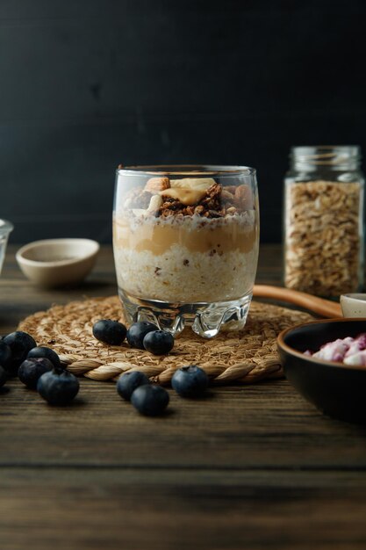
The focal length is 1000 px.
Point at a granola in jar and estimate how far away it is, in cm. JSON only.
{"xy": [324, 224], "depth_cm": 72.0}
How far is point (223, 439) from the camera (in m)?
0.468
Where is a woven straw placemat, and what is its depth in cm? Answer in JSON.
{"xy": [187, 349], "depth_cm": 57.7}
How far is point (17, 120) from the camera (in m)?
1.036
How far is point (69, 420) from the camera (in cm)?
49.1
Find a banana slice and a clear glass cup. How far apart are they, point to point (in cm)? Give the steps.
Banana slice: at (193, 183), depth ≈ 58.3 cm
Clear glass cup: at (187, 245), depth ≈ 58.6 cm
Offset in the image plane ≈ 3.6 cm
Depth offset = 58.6 - 58.3 = 0.3 cm
Straight-line distance = √(offset in the image plane² + depth offset²) = √(3.6² + 0.3²) = 3.6 cm
